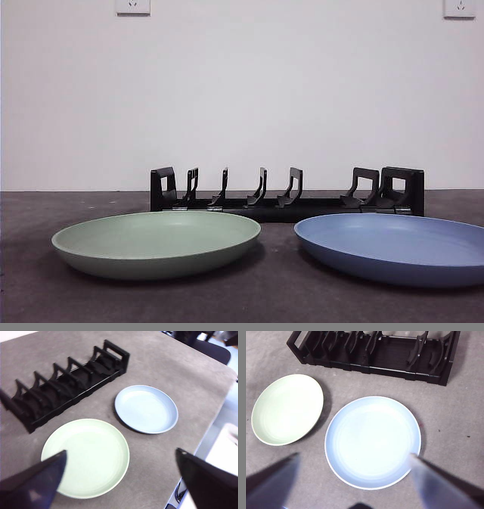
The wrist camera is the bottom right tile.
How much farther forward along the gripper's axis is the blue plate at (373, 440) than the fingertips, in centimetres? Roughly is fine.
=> 24
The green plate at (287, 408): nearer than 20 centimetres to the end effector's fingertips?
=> no
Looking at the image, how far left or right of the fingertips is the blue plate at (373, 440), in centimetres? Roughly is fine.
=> right 3
